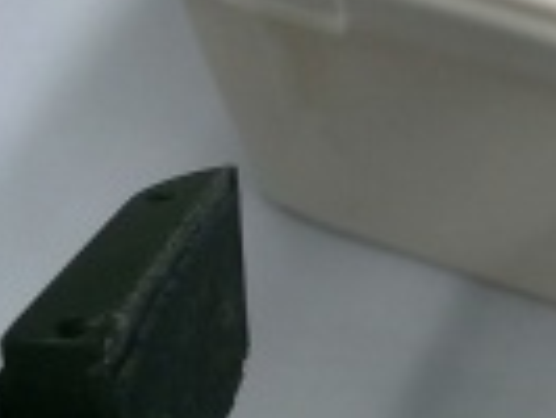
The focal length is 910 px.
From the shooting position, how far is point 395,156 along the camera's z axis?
0.632 ft

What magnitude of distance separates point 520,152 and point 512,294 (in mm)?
82

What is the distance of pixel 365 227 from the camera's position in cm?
23.8

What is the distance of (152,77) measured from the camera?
0.923ft

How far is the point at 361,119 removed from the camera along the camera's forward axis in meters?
0.18

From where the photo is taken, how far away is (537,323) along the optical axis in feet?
0.78

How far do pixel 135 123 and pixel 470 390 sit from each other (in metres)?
0.12

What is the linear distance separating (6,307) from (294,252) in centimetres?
7.7

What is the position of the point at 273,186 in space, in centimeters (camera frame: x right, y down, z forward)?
(0.0, -0.6, 23.9)

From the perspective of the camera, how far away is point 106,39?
28.9cm

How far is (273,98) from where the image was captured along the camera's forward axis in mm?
192

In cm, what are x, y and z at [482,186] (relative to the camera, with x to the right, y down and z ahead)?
(4.3, -0.5, 18.7)

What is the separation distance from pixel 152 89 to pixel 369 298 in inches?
3.61

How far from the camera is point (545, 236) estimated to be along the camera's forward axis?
19.8 cm

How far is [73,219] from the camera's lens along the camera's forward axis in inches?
10.48

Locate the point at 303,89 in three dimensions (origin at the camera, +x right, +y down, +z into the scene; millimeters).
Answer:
(6, -24, 182)
